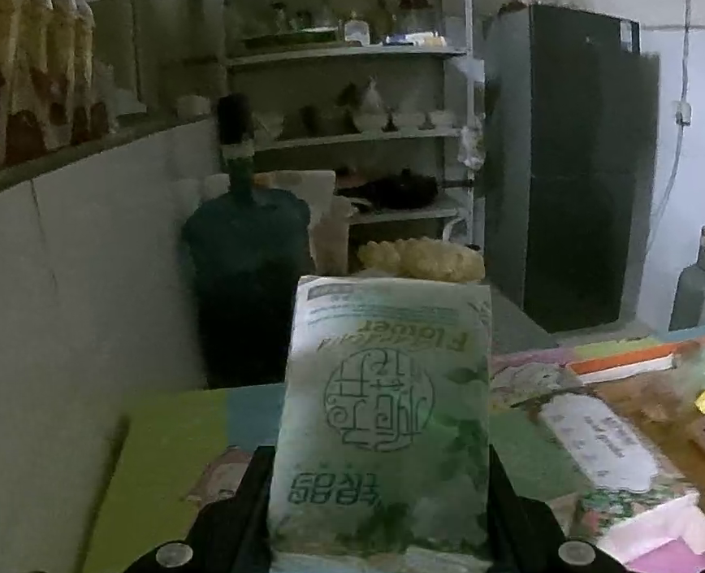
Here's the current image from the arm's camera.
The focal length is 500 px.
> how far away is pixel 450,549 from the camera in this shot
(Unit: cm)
Depth: 8.3 centimeters.
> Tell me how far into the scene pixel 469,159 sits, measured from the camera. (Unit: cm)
195.9 centimeters or so.
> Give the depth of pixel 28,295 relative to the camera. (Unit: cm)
32.3 centimeters from the camera.
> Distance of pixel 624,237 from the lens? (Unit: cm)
I'd estimate 212.6 centimeters.
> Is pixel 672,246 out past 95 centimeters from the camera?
yes
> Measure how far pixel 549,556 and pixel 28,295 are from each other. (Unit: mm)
Close to 380 millimeters.
